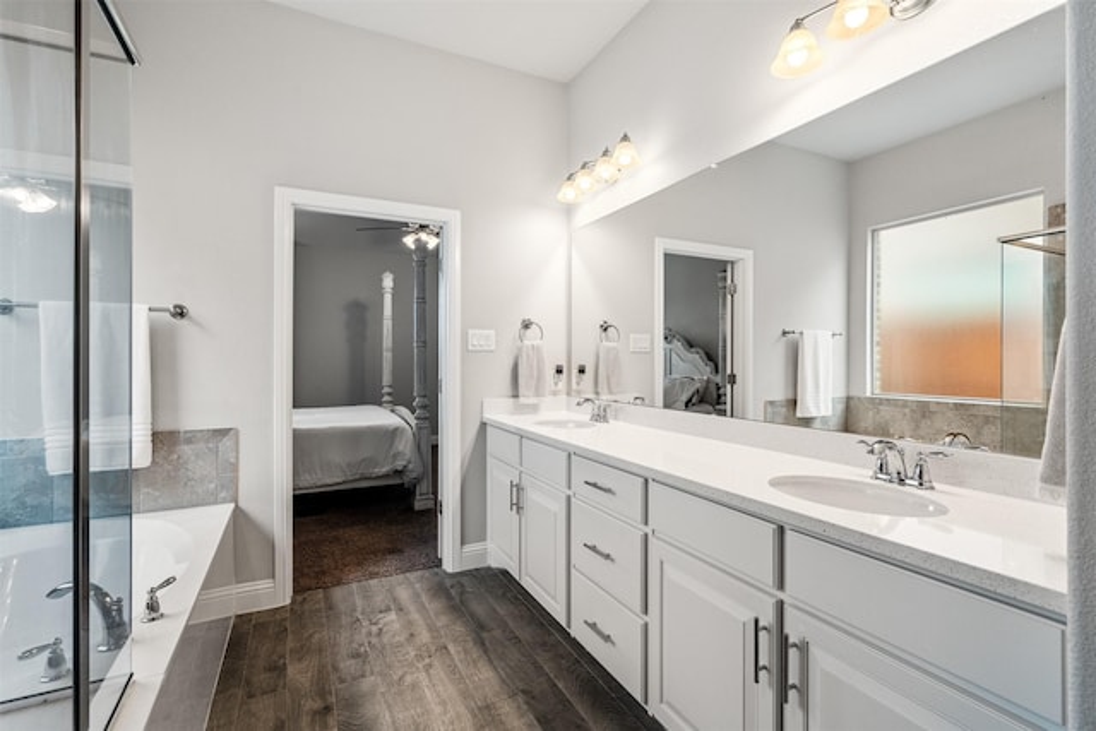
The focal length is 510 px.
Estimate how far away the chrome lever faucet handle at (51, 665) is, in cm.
87.1
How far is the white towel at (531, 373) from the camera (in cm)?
286.9
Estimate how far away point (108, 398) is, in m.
1.14
